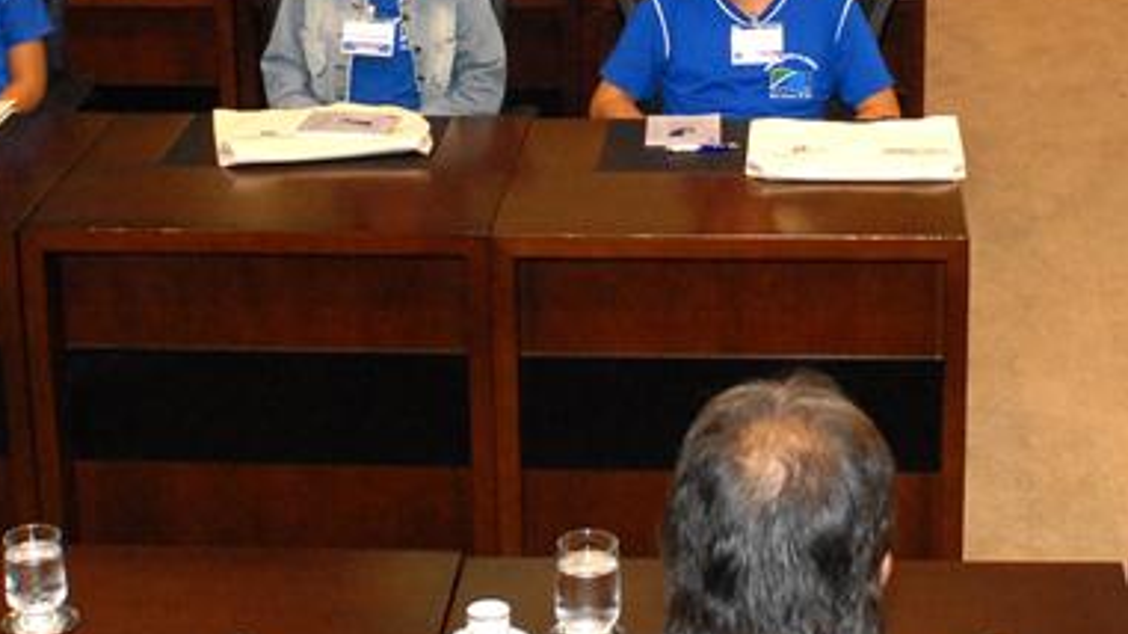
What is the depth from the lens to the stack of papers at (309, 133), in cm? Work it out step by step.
Edge pixels: (212, 141), (431, 128)
Actual span across the line of sight ~ 38.9 cm
Span in the image = sqrt((431 - 212)**2 + (141 - 128)**2) = 219 px
Focal length ~ 2540 px
Depth = focal length * actual span / span in the image = 2540 * 38.9 / 219 = 451.2 cm
